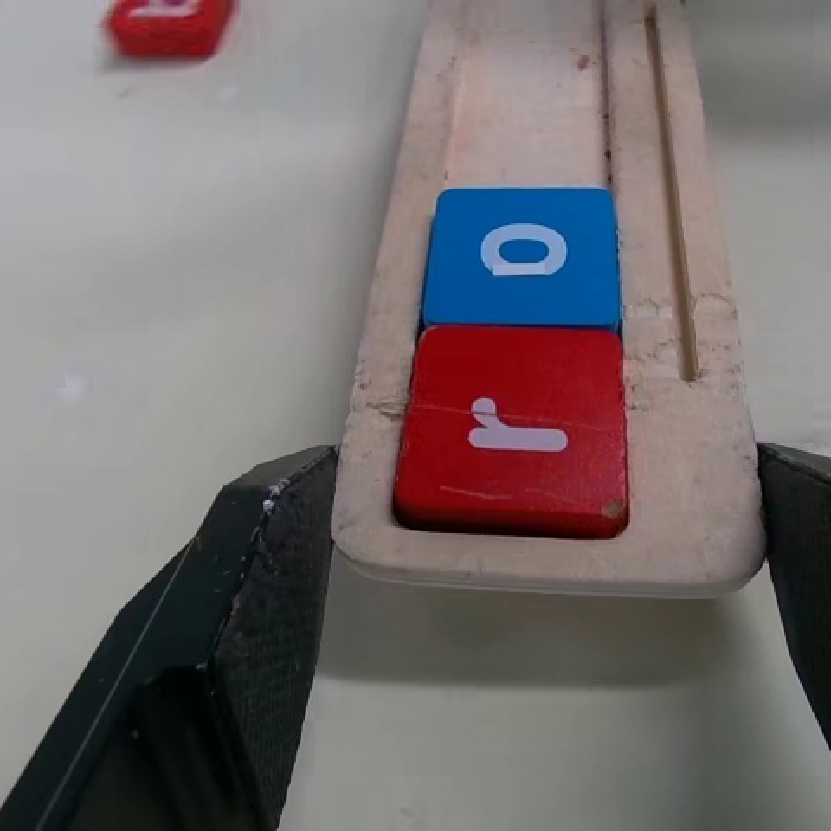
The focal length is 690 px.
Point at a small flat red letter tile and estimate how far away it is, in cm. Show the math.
Pixel: (172, 26)
Edges: (106, 30), (225, 30)
Apparent span = 225 - 106 = 119 px
Real span ~ 3.2 cm
Depth = focal length * real span / apparent span = 690 * 3.2 / 119 = 18.6 cm
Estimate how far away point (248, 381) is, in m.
0.128
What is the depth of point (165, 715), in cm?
5.9
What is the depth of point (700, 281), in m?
0.112
